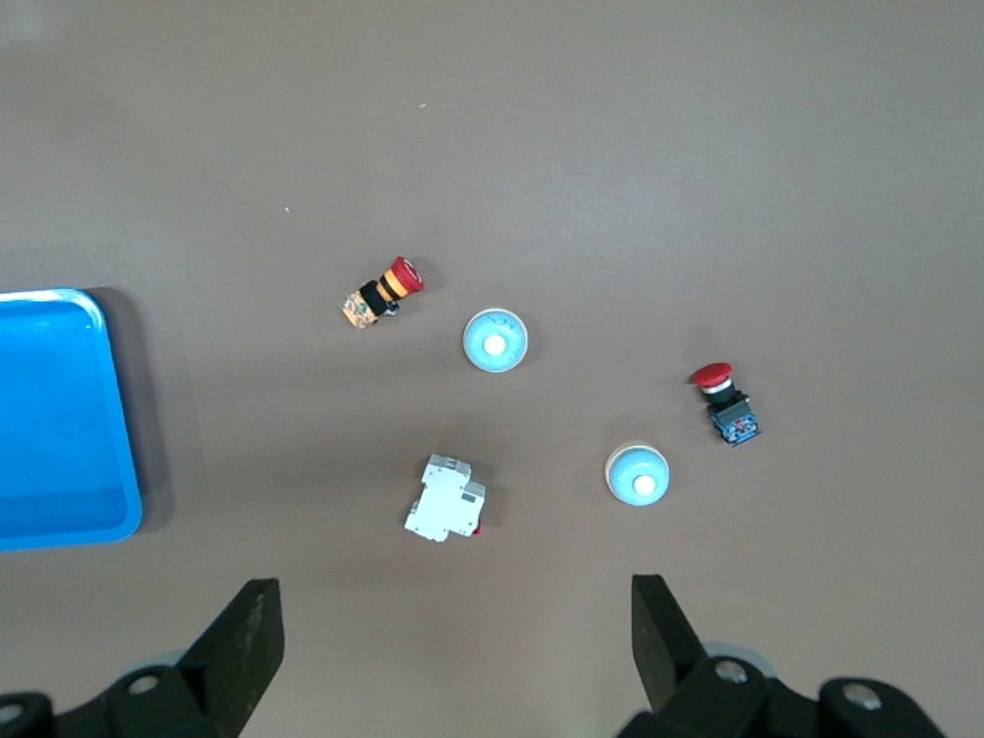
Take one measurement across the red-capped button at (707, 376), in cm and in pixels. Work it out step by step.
Real size ≈ 3.9 cm
Endpoints: (693, 383), (732, 367)
Apparent size = √((732 - 693)² + (383 - 367)²) = 42 px
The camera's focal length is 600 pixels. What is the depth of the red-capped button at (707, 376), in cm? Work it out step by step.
Depth = focal length × real size / apparent size = 600 × 3.9 / 42 = 55.7 cm
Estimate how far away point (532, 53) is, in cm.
55.6
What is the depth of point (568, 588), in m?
0.646
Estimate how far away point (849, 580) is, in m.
0.636
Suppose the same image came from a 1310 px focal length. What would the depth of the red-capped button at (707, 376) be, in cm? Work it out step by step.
Depth = focal length × real size / apparent size = 1310 × 3.9 / 42 = 121.6 cm
